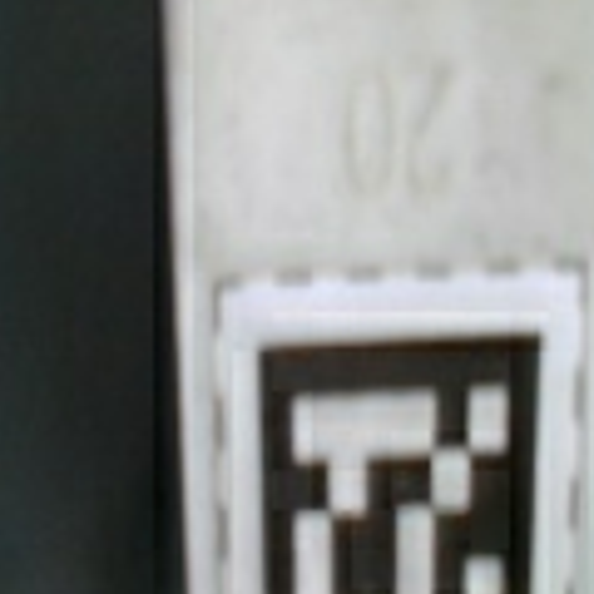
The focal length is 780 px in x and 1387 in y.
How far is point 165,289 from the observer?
0.273ft

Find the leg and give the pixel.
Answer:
(403,304)

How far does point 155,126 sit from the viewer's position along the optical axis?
80 millimetres

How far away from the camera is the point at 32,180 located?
0.081m

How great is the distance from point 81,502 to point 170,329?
15mm

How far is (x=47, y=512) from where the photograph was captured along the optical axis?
8.7 centimetres

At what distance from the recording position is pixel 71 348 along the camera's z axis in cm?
8.4

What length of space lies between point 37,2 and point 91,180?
11 mm

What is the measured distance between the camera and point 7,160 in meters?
0.080

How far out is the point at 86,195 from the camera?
81mm

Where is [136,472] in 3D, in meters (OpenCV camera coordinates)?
(-0.018, 0.011, 0.086)

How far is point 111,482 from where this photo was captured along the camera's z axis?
8.7 centimetres

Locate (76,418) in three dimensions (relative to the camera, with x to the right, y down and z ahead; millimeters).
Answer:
(-24, 7, 85)
